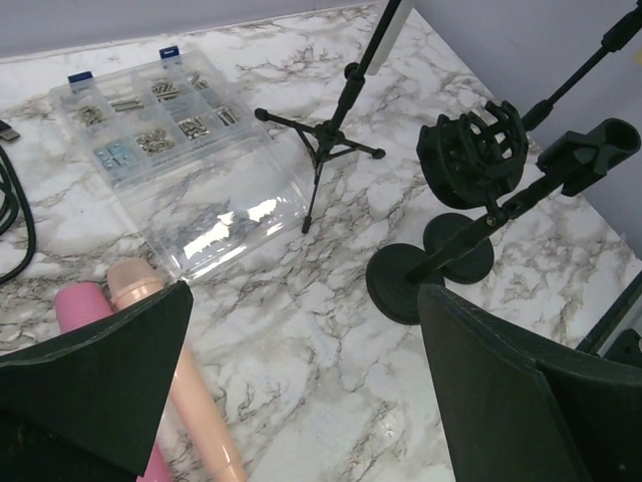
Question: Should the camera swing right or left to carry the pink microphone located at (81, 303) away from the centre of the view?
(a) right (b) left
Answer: (a) right

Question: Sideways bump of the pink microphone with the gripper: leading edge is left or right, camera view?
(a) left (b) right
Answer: (a) left

